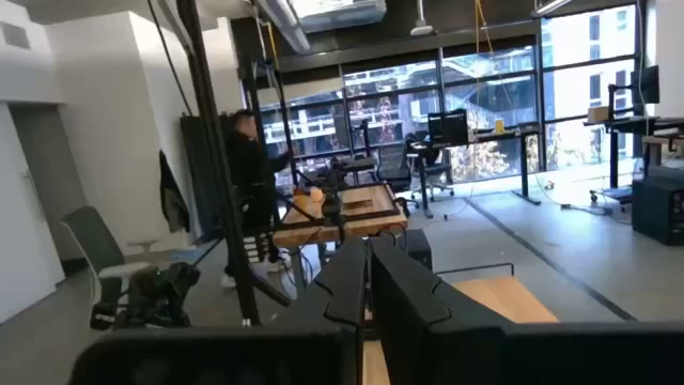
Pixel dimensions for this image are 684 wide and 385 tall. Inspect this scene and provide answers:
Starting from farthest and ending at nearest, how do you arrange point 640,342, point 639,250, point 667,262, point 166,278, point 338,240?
point 639,250 > point 667,262 > point 338,240 > point 166,278 > point 640,342

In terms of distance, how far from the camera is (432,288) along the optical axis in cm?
7.2

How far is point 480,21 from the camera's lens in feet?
14.696

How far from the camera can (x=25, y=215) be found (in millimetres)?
3561

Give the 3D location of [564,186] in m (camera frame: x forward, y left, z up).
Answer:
(4.756, -3.097, 0.057)

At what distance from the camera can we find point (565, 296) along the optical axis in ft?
7.972

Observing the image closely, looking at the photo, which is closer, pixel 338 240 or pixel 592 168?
pixel 338 240

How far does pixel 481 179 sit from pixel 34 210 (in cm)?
540.3

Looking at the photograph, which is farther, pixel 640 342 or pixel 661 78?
pixel 661 78

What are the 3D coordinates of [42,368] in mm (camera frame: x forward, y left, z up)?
(2353, 2030, -1211)

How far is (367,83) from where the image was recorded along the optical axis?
15.308 feet

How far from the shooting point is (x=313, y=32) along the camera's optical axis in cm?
464.4

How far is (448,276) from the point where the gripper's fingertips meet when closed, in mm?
3096

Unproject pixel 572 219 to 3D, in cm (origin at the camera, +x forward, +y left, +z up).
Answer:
(376.9, -253.8, -31.7)

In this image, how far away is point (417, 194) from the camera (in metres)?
5.019

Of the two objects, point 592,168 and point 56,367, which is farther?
point 592,168

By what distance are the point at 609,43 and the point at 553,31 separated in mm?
740

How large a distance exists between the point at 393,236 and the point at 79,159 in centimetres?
402.5

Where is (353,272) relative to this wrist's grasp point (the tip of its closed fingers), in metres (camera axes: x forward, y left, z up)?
(-0.030, 0.008, 0.000)

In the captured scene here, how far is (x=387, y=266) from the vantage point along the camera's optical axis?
0.276 feet

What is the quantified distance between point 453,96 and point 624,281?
9.616 ft

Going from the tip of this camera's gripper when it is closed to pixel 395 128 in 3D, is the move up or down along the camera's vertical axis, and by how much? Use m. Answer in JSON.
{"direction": "up", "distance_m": 0.855}

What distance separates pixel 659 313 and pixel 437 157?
2.965 metres

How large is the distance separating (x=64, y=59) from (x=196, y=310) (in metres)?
3.358

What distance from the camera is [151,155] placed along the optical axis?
160.71 inches

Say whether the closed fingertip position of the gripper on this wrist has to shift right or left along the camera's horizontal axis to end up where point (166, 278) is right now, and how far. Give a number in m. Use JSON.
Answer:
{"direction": "left", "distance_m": 0.488}

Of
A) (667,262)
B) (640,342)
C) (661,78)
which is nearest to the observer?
(640,342)
